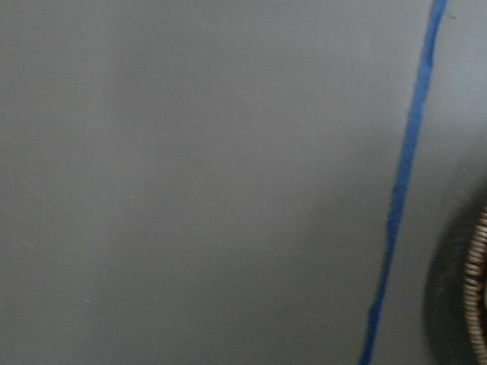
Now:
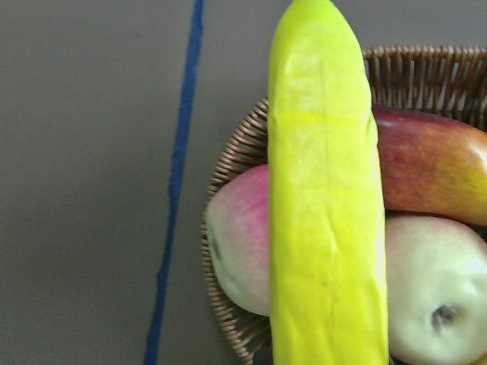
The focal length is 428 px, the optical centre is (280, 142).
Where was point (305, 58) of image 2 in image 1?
out of view
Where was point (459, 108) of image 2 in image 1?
out of view
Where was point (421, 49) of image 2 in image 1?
out of view
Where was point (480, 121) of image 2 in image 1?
out of view
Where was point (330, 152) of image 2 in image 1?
out of view
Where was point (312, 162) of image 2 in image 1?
out of view
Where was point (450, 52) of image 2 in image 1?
out of view
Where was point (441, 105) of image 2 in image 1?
out of view
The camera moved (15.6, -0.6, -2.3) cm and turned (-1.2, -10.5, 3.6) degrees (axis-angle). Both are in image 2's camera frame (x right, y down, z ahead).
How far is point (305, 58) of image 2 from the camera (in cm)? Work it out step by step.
In image 1: out of view, so can't triangulate
Depth by eye ≈ 14.4 cm
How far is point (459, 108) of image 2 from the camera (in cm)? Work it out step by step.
In image 1: out of view, so can't triangulate
Depth by eye ≈ 26.7 cm
